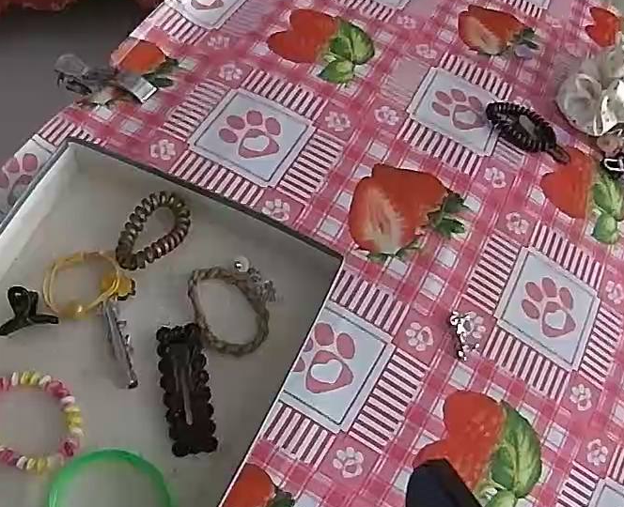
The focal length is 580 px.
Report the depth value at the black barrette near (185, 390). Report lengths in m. Approximately 0.334m.
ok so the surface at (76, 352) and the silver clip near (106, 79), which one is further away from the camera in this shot The silver clip near (106, 79).
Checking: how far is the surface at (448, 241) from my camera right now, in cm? That's 41.1cm.
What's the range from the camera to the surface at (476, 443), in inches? Approximately 13.8in.
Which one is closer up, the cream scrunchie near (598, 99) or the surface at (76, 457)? Closer: the surface at (76, 457)
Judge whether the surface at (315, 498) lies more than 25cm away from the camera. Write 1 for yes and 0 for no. 1
